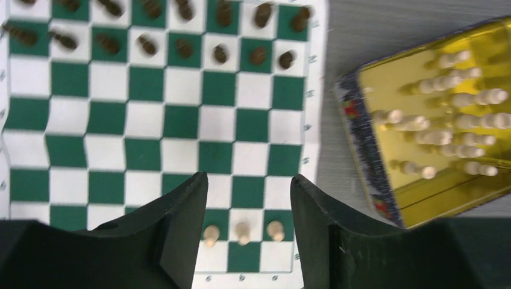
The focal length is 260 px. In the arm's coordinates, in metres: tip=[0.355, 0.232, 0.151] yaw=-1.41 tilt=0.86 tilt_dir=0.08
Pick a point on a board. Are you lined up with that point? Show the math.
Board: pixel (125, 120)
Going straight down, the gripper lands at: (238, 162)
Offset right in the picture ~ -0.115 m
Offset up in the picture ~ 0.044 m
Picture right, in the arm's axes = (cos(yaw), sin(yaw)) = (cos(-1.41), sin(-1.41)) = (0.160, -0.987)
Picture up, in the arm's axes = (-sin(yaw), cos(yaw)) = (0.987, 0.160)
Move = offset right * picture right + offset up * picture up = -0.115 * (0.160, -0.987) + 0.044 * (0.987, 0.160) = (0.025, 0.121) m
Target = tip + move = (0.355, 0.232) + (0.025, 0.121) = (0.380, 0.353) m
Length of the move = sqrt(0.025**2 + 0.121**2) = 0.124 m
Lined up (within 0.02 m)? 0.124 >= 0.02, so no
